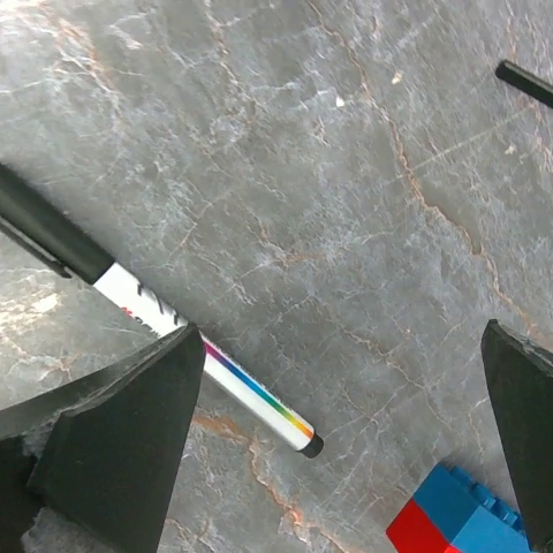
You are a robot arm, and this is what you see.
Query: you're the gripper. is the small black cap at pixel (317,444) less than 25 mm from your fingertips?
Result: no
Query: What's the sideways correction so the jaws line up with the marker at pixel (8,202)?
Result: The side-to-side move that centers the gripper on the marker at pixel (8,202) is 9.3 cm left.
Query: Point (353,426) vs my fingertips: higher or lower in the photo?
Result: Point (353,426) is lower in the photo.
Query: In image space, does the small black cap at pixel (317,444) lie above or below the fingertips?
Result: The small black cap at pixel (317,444) appears below the fingertips in the camera image.
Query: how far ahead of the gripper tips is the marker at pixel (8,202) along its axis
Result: The approach depth from the fingertips to the marker at pixel (8,202) is about 2.2 cm.
